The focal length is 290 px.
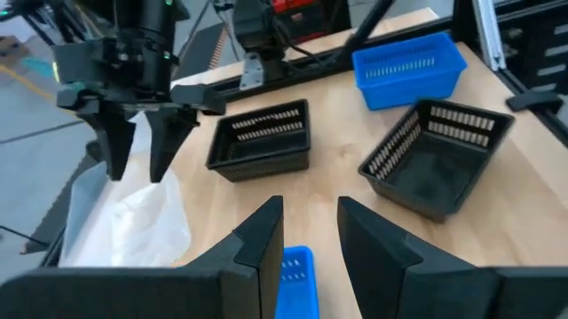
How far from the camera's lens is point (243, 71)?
0.670 meters

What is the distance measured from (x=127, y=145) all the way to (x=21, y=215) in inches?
102.36

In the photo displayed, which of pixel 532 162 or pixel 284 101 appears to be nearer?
pixel 532 162

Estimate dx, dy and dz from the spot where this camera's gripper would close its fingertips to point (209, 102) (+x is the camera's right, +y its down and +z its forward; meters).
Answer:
(-0.085, -0.077, 0.168)

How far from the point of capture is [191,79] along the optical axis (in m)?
0.790

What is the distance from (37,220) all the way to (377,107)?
2.550 metres

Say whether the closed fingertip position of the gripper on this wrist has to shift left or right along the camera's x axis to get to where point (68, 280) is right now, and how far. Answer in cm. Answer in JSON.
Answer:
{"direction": "left", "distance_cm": 3.7}

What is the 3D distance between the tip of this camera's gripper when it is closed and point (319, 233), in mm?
265

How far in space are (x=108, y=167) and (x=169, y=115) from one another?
100 mm

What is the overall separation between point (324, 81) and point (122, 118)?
393 millimetres

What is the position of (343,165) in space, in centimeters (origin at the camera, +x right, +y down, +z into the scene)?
(8.4, 0.4, 42.7)

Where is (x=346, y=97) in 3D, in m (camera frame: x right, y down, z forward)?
(0.112, -0.122, 0.535)

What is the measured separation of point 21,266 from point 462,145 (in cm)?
247.9

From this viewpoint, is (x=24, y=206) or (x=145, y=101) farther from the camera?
(x=24, y=206)

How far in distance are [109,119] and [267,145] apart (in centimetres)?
24.8

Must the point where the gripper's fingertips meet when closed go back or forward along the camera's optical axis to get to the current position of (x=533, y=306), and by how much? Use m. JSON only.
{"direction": "back", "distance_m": 0.073}

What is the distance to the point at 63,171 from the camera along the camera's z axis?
2.422 m

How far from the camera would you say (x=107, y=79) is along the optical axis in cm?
25.1

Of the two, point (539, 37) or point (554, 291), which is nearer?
point (554, 291)

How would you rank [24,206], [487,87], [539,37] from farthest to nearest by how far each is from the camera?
[24,206]
[539,37]
[487,87]

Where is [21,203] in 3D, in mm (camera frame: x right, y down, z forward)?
(-2115, 326, 2273)

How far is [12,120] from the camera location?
11.841 feet

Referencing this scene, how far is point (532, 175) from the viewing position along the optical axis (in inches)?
13.05

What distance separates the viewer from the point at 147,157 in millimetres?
594

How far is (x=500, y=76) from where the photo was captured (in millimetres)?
454

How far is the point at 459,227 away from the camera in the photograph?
317 millimetres

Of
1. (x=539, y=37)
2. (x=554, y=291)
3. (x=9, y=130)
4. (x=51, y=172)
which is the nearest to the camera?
(x=554, y=291)
